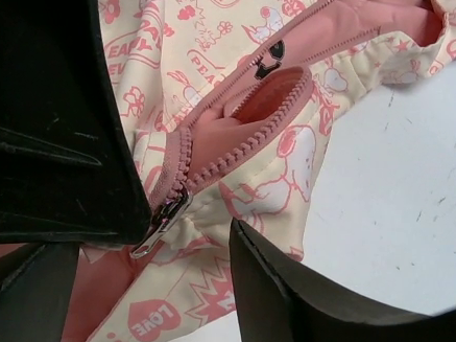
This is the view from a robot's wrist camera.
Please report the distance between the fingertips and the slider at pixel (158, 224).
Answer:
0.3 cm.
